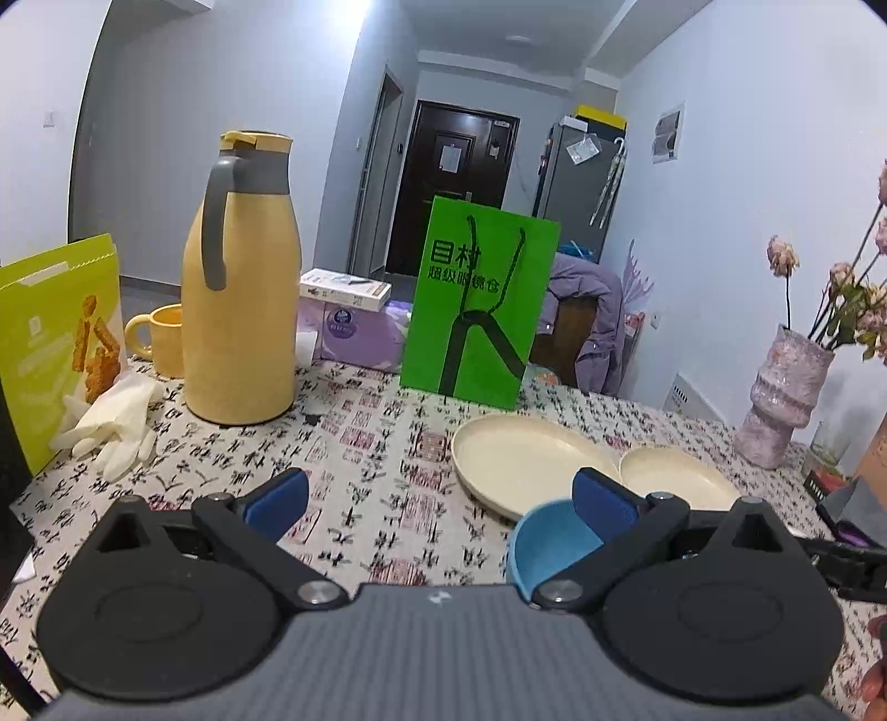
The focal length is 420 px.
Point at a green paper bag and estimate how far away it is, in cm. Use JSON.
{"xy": [480, 303], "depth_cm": 54.3}
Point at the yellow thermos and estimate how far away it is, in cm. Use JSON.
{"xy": [241, 300], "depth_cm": 36.7}
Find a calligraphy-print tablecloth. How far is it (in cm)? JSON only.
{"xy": [355, 461], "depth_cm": 41.7}
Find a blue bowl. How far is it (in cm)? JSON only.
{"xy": [546, 547], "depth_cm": 29.6}
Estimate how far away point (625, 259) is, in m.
2.362
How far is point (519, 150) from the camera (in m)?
4.200
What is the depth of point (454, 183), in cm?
443.3
